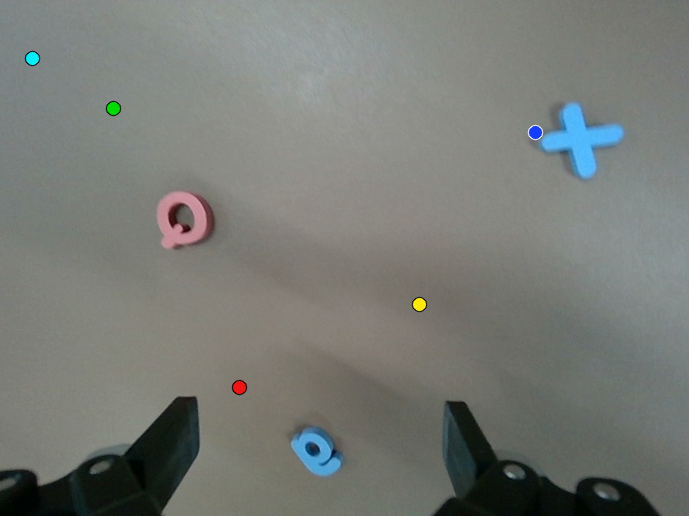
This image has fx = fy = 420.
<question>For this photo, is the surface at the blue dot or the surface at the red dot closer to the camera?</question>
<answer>The surface at the blue dot.</answer>
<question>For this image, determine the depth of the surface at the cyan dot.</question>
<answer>About 25.2 cm.</answer>
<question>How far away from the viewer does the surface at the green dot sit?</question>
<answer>About 25.2 cm.</answer>
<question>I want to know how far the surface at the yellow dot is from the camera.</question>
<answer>About 25.1 cm.</answer>
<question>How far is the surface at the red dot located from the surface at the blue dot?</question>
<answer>About 23.9 cm.</answer>
